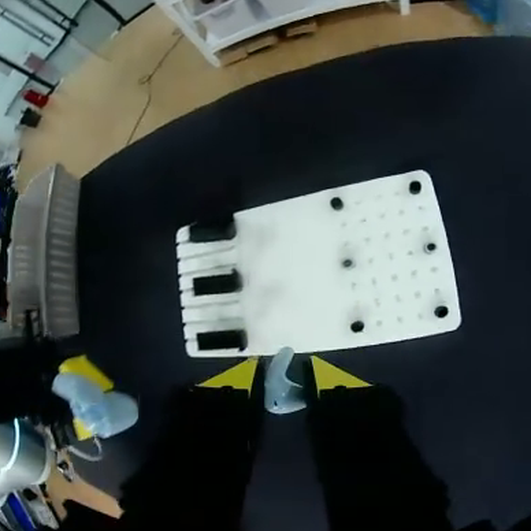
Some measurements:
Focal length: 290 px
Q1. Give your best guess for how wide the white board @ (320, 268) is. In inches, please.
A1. 6 in.

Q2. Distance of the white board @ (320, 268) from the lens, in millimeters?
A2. 281 mm.

